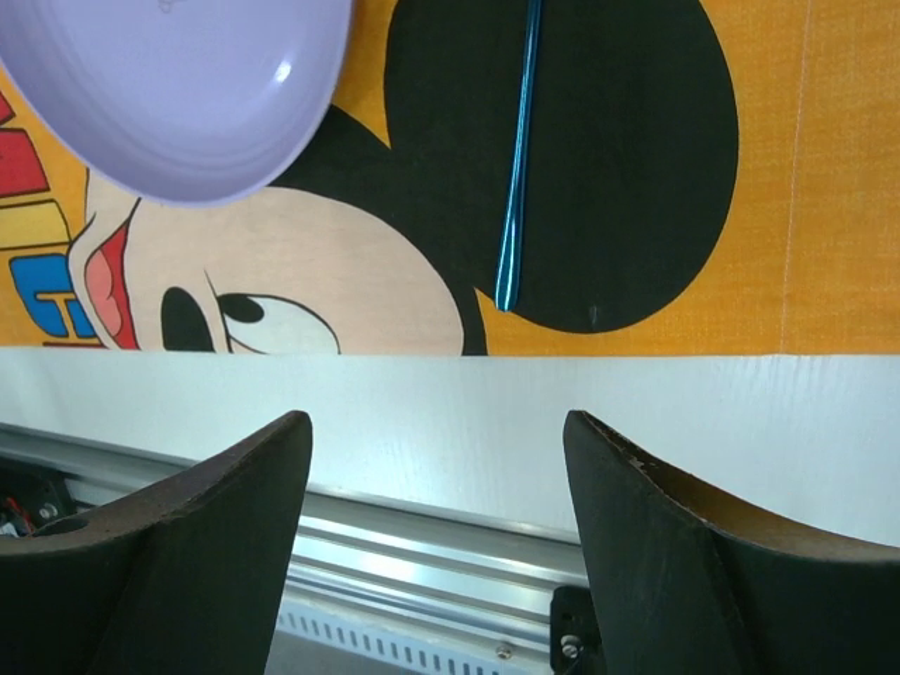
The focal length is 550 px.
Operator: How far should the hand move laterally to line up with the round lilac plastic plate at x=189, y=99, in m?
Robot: 0.121 m left.
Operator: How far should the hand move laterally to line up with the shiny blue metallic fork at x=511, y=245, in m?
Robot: 0.031 m right.
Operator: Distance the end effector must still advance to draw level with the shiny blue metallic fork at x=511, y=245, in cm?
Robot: Around 10.9 cm.
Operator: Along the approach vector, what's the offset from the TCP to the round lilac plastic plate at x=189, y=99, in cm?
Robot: Around 17.9 cm.
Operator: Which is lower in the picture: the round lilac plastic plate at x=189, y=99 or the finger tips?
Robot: The finger tips.
